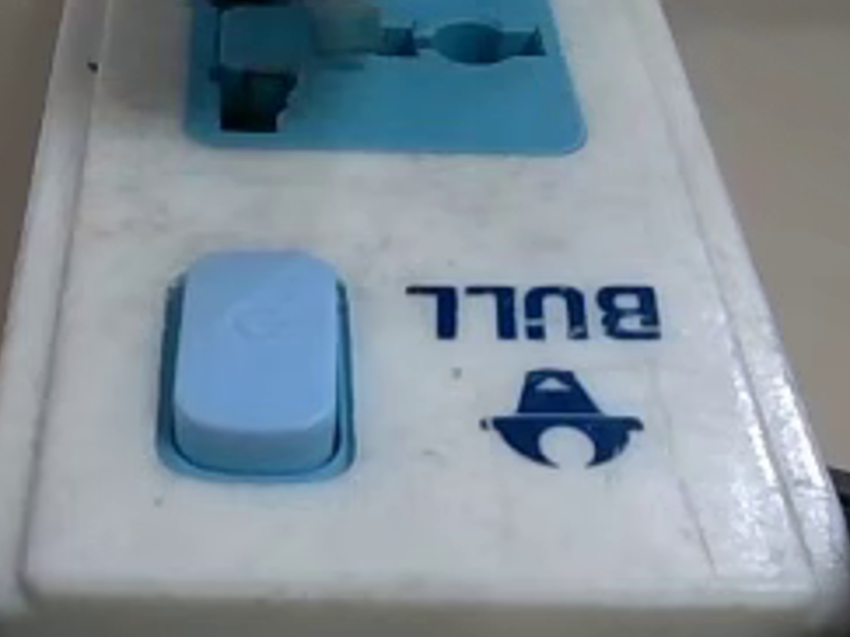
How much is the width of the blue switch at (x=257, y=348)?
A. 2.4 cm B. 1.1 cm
B

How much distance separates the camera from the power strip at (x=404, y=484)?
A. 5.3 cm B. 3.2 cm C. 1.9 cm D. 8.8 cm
D

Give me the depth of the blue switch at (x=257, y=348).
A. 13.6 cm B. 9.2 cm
B

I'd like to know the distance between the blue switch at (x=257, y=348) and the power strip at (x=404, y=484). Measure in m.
0.013 m

